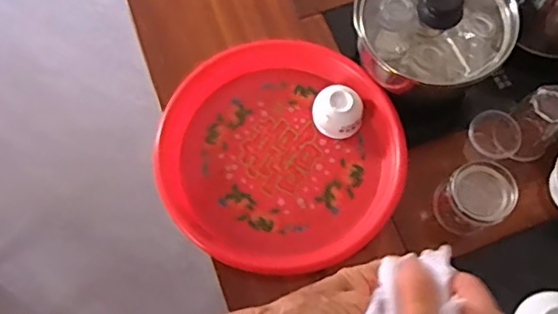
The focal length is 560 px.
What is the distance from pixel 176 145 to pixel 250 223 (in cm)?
11.6

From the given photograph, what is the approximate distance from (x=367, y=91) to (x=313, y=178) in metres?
0.114

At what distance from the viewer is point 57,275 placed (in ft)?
4.559

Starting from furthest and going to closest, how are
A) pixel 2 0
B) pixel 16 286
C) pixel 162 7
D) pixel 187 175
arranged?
pixel 2 0 > pixel 16 286 > pixel 162 7 > pixel 187 175

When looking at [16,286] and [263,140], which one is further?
[16,286]

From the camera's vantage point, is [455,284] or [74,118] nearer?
[455,284]

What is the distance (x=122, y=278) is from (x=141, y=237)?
11.4cm

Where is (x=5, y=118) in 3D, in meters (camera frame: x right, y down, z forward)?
(-0.666, -0.094, 1.369)

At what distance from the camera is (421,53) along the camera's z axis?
1.910 feet

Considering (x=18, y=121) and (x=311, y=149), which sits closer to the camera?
(x=311, y=149)

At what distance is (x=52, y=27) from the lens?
153.1 cm

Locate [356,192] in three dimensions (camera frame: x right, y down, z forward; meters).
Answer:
(0.082, 0.038, 0.598)

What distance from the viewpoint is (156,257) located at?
144.9 cm

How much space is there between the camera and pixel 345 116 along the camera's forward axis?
597 millimetres

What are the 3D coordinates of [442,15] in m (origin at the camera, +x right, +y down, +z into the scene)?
(0.160, -0.138, 0.549)

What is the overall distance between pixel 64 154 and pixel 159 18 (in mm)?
805

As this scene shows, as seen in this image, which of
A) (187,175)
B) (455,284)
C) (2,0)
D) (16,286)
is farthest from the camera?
(2,0)

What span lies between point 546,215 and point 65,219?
3.688ft

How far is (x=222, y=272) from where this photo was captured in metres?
0.569

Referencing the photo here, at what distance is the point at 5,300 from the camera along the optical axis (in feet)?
4.406

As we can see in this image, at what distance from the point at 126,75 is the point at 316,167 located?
0.945 metres

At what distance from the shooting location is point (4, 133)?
136.4 cm

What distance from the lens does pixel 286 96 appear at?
25.23 inches
